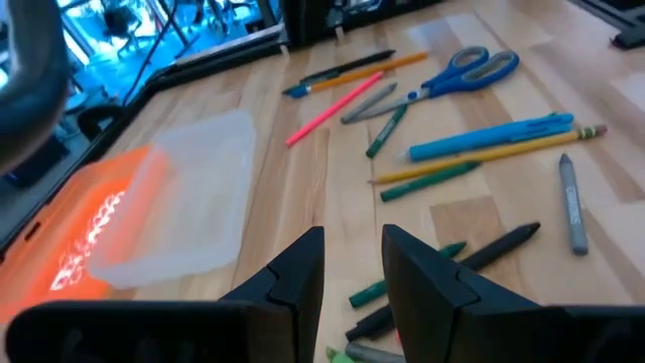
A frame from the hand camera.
- If the hand keeps moving straight where it points, how far until the fingertips are level with the black pen near (375, 326)? Roughly is fine.
- 6 centimetres
- To get my fingers lined up with the yellow pencil near (588, 132), which way and how far do I move sideways? Roughly is fine.
- 20 centimetres to the right
- Estimate the left/right move needed to align the gripper with the blue marker. Roughly is fine.
- 15 centimetres to the right
- Would moving the gripper 8 centimetres in its pointing direction leave it still before the yellow pencil near (588, 132)? Write 1 for yes and 0 for no.
- 1
- How do I reposition the tool tip sideways and up or down so it's aimed at the black pen near (375, 326)? Roughly is fine.
- 2 centimetres to the right and 10 centimetres down
